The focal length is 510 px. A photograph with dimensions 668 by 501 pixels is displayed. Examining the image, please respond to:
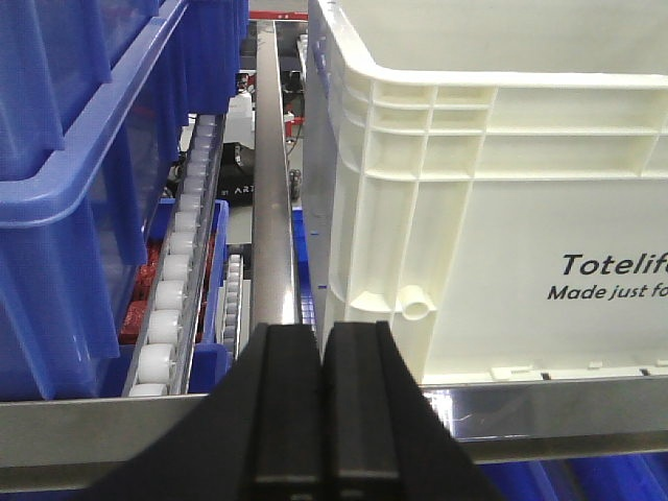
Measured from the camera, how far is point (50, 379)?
1.022ft

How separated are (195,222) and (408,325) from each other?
279mm

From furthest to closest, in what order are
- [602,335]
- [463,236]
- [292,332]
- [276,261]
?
[276,261] > [602,335] > [463,236] > [292,332]

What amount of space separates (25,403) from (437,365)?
25.9 centimetres

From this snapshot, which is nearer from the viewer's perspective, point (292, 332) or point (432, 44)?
point (292, 332)

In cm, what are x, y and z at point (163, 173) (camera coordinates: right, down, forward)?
(-16.6, -5.8, 54.6)

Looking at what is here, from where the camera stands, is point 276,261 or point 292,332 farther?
point 276,261

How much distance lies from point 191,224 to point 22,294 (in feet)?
0.832

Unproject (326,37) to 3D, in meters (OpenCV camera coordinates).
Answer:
(0.004, -0.122, 0.329)

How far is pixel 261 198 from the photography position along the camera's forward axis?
0.525m

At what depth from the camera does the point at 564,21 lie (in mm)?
488

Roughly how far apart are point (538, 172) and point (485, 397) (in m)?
0.158

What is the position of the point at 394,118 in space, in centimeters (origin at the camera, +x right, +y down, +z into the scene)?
(3.5, -5.2, 24.5)

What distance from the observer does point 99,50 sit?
1.093 ft

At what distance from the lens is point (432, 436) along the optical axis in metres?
0.077

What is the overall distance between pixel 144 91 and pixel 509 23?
338mm

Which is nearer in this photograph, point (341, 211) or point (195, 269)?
point (341, 211)

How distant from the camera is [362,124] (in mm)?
251

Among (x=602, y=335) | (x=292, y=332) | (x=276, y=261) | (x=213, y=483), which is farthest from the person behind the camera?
(x=276, y=261)

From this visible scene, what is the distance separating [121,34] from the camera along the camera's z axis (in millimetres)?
406

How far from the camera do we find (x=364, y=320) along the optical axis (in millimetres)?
320

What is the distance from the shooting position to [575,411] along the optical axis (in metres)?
0.355

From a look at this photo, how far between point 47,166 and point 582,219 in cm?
28.1
